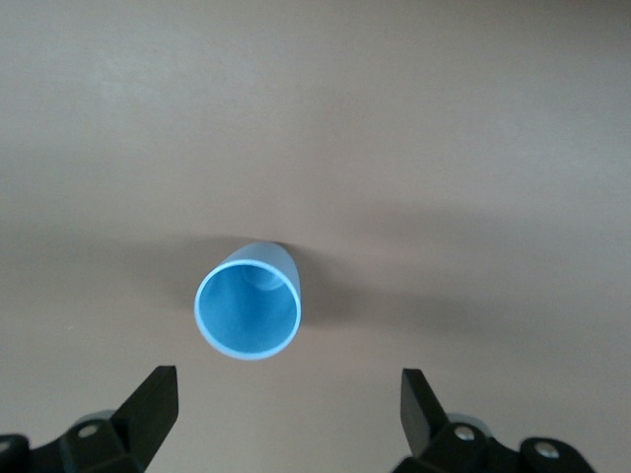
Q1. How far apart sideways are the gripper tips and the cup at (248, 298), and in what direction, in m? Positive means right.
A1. -0.054

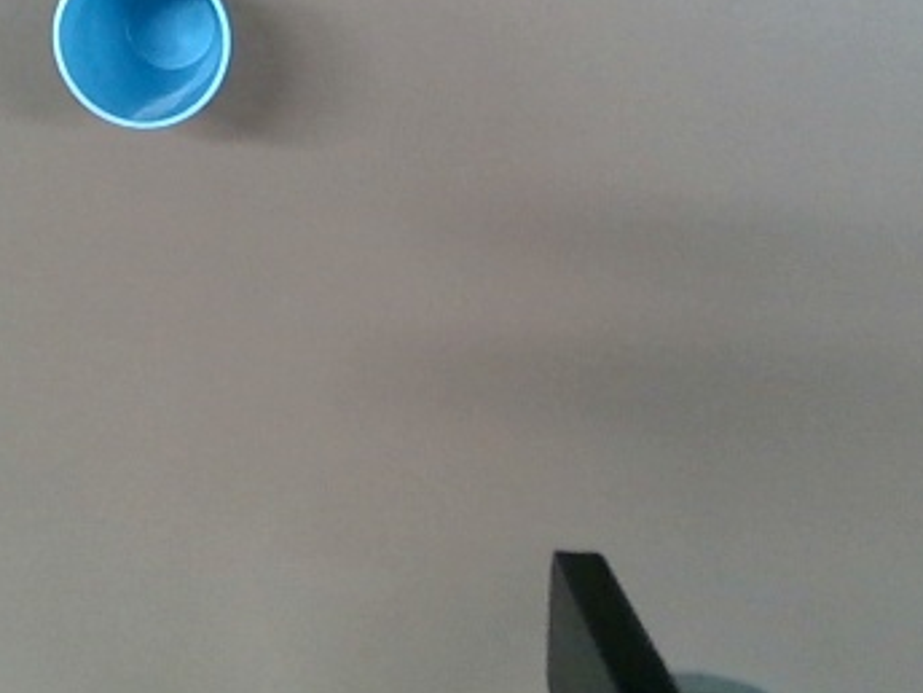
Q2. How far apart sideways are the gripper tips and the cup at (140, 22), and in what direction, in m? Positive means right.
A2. -0.084

